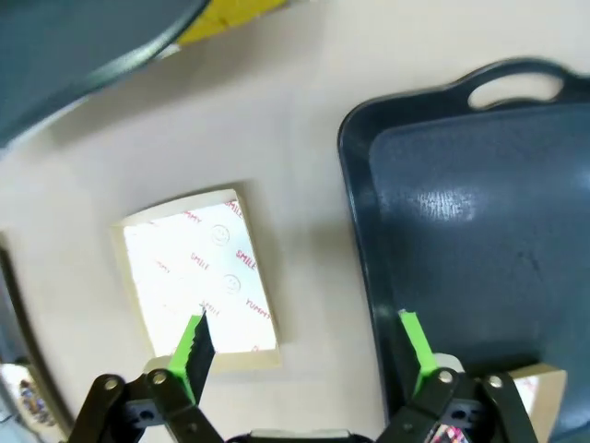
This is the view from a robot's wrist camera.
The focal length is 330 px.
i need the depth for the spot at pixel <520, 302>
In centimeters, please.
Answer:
22.7 cm
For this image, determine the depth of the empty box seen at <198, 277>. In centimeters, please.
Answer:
29.1 cm
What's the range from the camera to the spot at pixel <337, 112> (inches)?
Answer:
9.5 in
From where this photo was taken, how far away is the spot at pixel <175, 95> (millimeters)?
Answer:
266 mm
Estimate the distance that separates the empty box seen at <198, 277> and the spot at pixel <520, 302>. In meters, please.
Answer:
0.279 m
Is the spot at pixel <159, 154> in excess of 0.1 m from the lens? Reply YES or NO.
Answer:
YES
